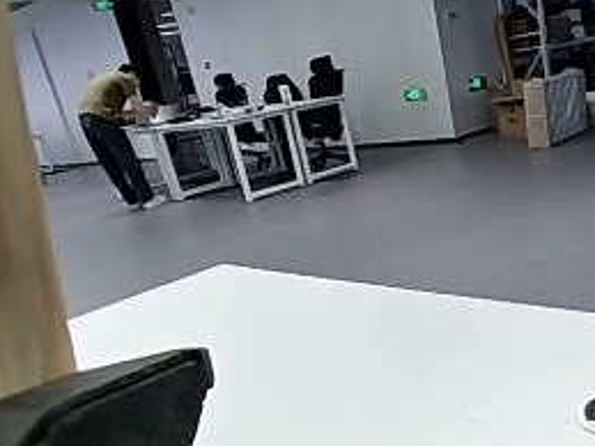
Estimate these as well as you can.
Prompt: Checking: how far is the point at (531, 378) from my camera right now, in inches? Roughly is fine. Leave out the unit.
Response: 18

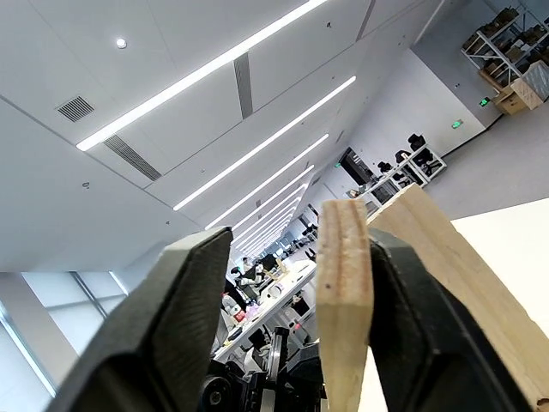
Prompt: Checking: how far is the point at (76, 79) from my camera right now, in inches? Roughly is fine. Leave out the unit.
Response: 62

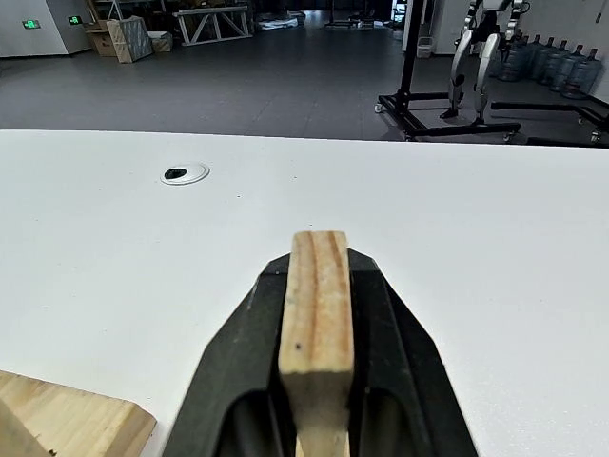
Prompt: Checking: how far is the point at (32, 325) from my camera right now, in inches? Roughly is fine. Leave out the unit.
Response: 8

